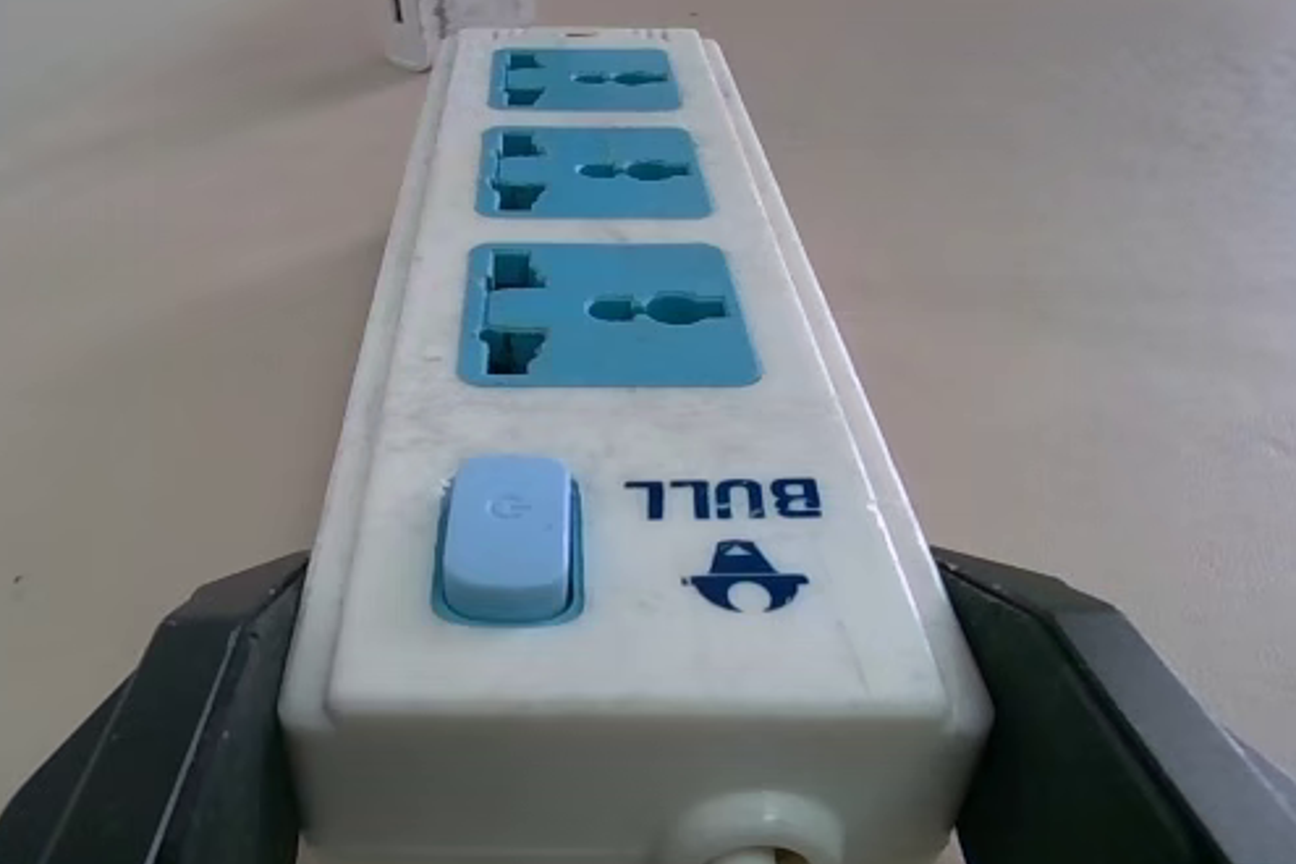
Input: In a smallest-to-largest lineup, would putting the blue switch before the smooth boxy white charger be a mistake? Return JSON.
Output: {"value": "no"}
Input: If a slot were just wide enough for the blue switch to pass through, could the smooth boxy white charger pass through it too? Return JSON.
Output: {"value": "no"}
